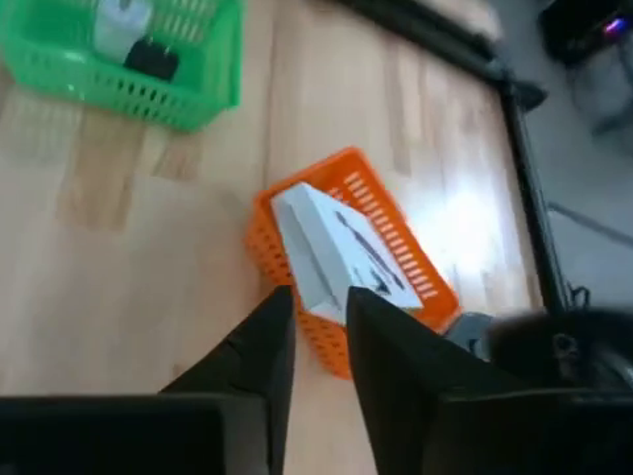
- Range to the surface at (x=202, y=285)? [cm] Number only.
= 28.6
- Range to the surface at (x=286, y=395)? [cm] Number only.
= 8.3
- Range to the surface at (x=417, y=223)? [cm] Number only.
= 42.2
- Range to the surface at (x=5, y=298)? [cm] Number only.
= 22.2
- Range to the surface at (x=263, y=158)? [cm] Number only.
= 34.8
